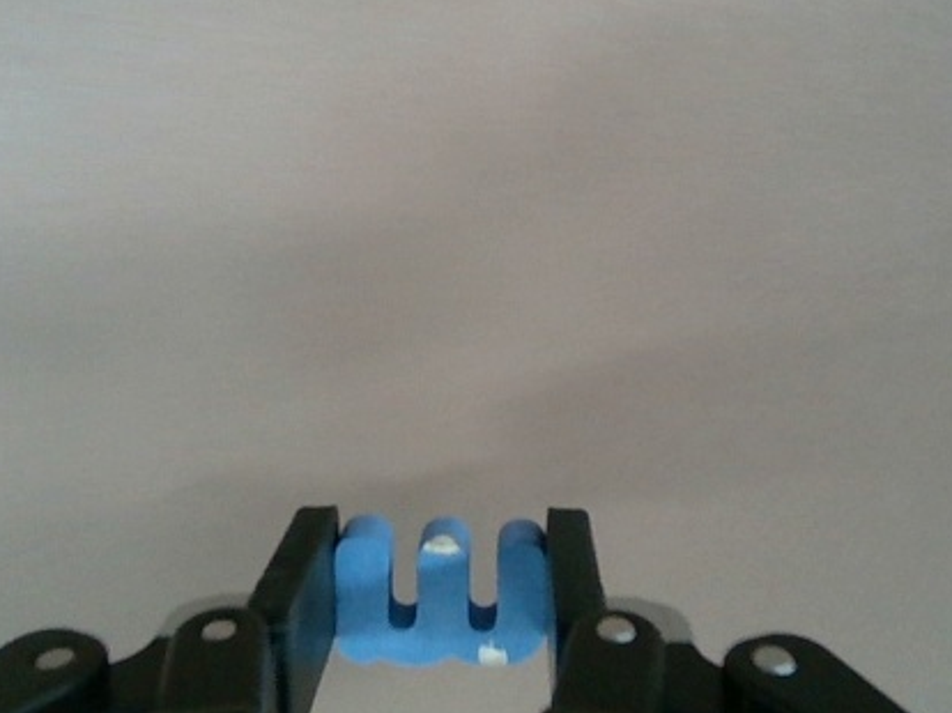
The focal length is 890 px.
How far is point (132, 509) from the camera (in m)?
0.209
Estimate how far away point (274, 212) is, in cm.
19.2
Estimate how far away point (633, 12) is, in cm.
18.0
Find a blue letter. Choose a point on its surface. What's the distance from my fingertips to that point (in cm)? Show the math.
Where the fingertips would meet: at (439, 590), depth ≈ 16.4 cm
Blue letter: at (435, 592), depth ≈ 15.0 cm
Forward = object depth - fingertip depth = 15.0 - 16.4 = -1.4 cm
Right of the fingertips ≈ 0.0 cm
Down from the fingertips ≈ -0.5 cm
Straight-line distance = √(forward² + right² + down²) = √((-1.4)² + 0.0² + (-0.5)²) = 1.5 cm
